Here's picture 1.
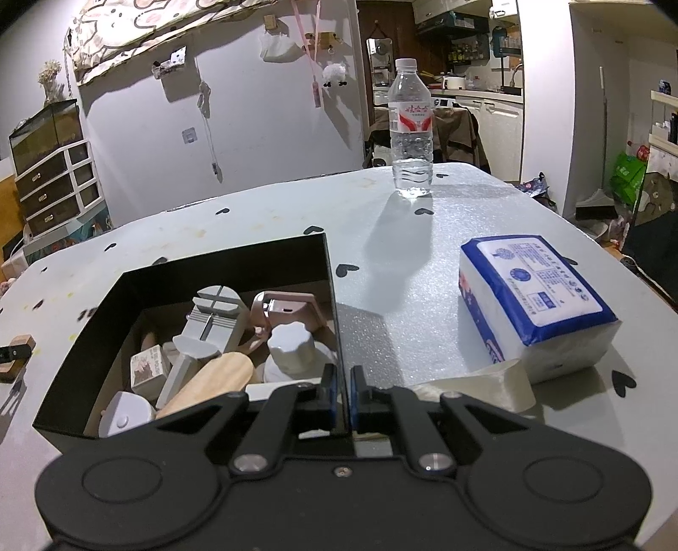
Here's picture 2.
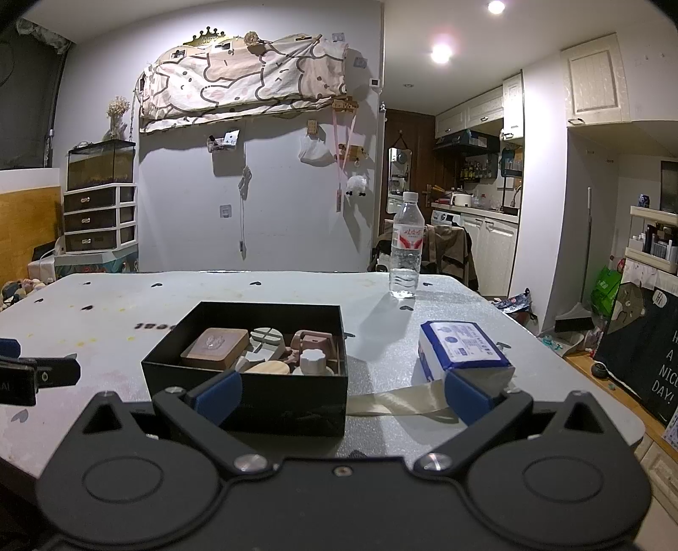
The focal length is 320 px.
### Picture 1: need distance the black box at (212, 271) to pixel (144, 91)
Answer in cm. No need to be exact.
Approximately 113 cm.

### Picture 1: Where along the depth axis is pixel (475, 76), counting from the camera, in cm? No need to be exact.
It's 228 cm away.

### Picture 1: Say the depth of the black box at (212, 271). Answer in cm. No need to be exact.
The black box at (212, 271) sits about 25 cm away.

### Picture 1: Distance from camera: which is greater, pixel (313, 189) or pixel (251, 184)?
Pixel (251, 184) sits farther back.

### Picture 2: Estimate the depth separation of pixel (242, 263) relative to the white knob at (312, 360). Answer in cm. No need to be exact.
Estimated 102 cm.

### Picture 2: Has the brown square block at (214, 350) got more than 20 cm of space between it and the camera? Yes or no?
Yes.

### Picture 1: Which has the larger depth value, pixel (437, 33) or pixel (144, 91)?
Pixel (437, 33) is deeper.

